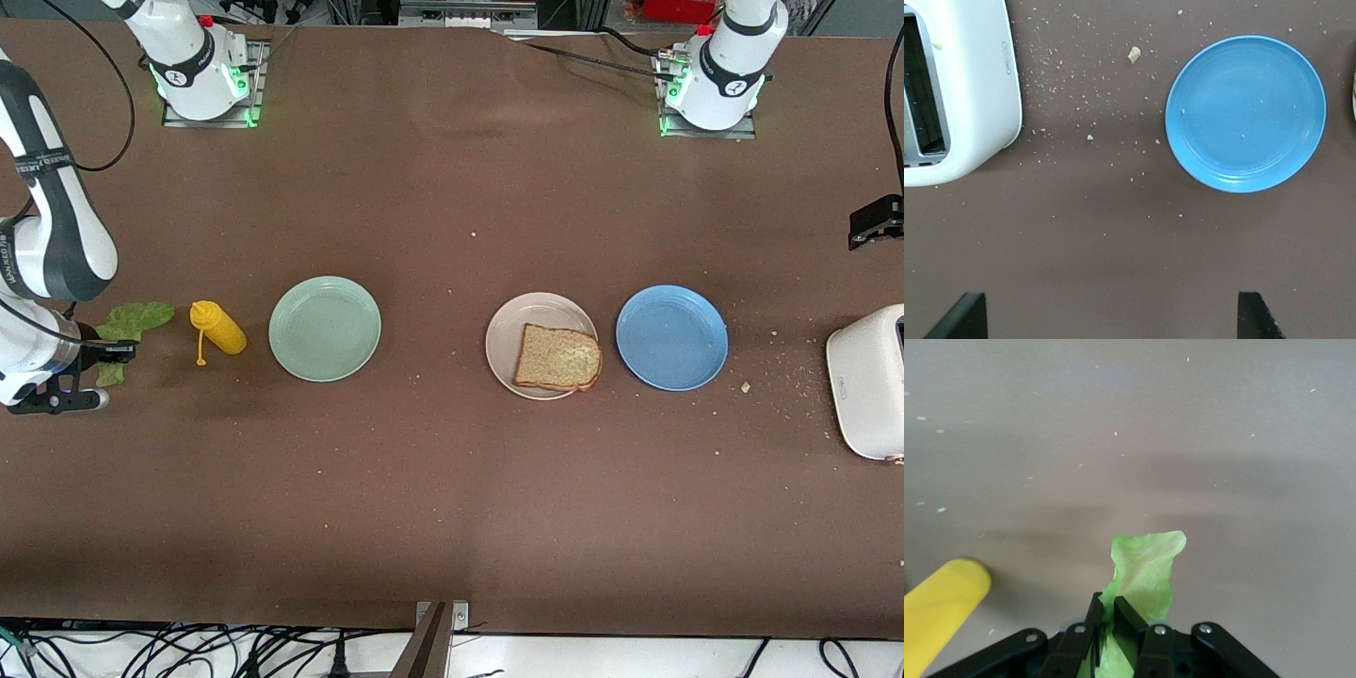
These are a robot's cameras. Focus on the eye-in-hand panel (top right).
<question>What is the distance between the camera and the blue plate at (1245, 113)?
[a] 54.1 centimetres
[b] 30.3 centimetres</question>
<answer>a</answer>
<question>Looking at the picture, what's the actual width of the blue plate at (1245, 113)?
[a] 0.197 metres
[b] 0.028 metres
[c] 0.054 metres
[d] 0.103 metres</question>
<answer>a</answer>
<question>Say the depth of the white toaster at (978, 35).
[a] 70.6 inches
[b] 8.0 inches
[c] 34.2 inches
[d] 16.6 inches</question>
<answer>d</answer>
